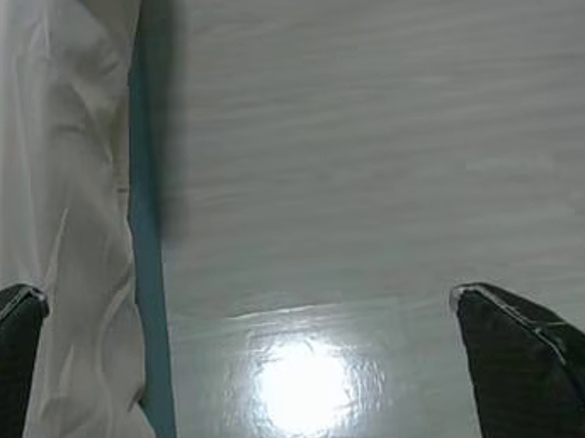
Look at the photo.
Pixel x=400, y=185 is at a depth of 95.6 centimeters.
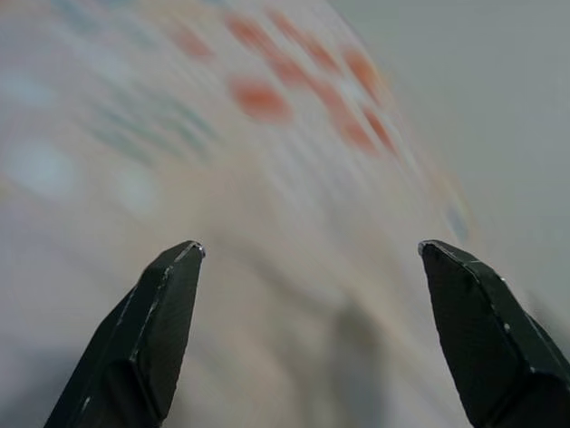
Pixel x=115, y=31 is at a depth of 22.5 centimeters.
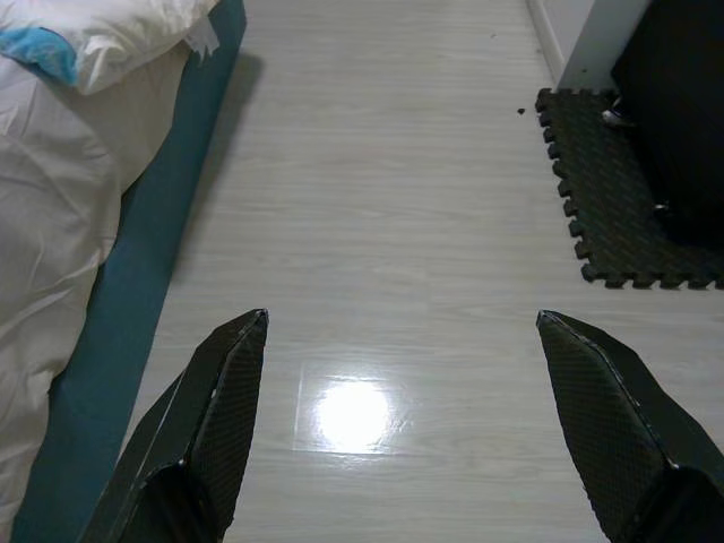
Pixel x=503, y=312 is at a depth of 90.9 centimeters.
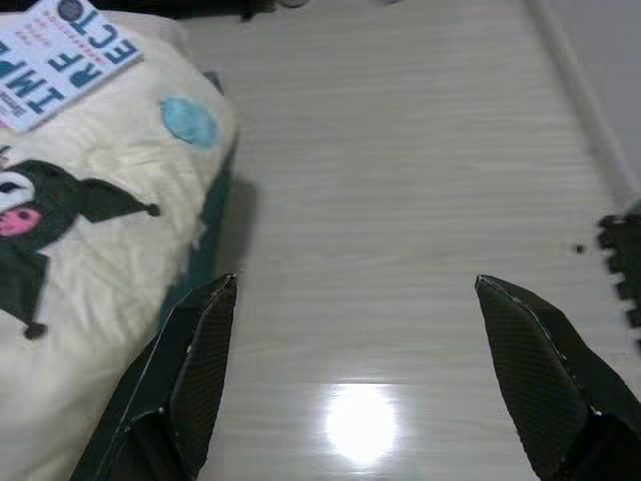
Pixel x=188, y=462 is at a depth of 7.4 centimeters.
